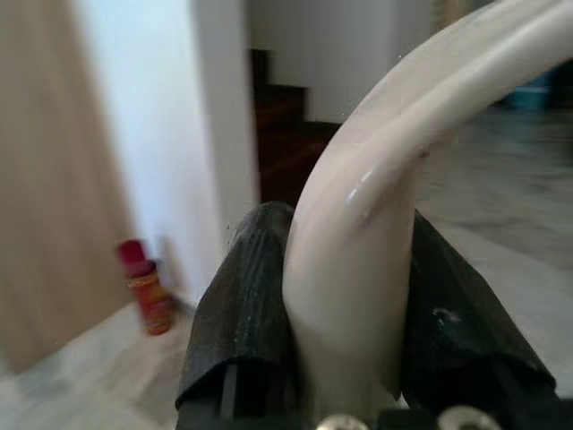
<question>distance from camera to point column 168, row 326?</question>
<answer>114.6 centimeters</answer>
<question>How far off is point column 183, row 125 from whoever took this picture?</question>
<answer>83.3 centimeters</answer>
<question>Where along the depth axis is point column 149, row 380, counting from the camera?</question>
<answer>98.3 centimeters</answer>
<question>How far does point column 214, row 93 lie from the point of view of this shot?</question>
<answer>78.2 centimeters</answer>
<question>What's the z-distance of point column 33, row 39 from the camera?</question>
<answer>83.0 centimeters</answer>
